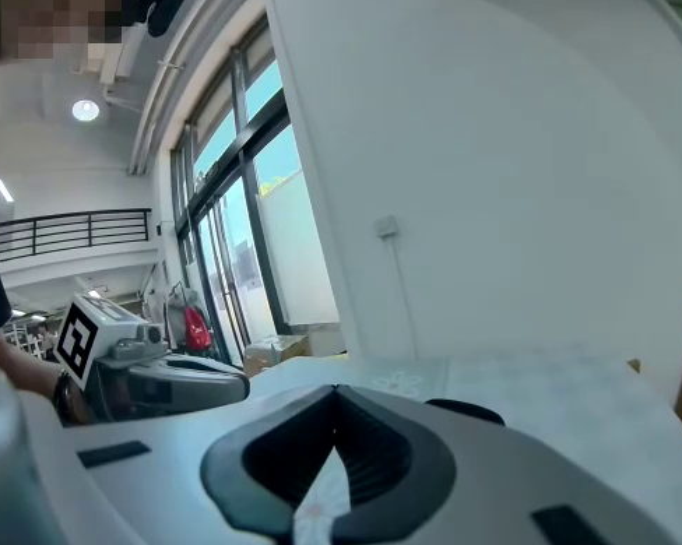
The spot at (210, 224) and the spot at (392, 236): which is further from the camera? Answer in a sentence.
I'd go with the spot at (210, 224).
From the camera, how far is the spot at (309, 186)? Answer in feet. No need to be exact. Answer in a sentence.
It's 4 ft away.
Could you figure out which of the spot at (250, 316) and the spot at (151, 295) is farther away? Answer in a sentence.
The spot at (151, 295) is farther.
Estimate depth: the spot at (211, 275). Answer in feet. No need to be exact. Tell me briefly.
Around 9 ft.
